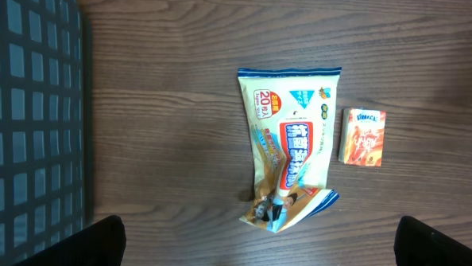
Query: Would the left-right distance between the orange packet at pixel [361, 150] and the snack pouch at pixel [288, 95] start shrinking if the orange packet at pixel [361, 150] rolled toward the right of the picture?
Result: No
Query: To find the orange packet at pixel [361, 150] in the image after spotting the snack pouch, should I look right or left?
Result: Right
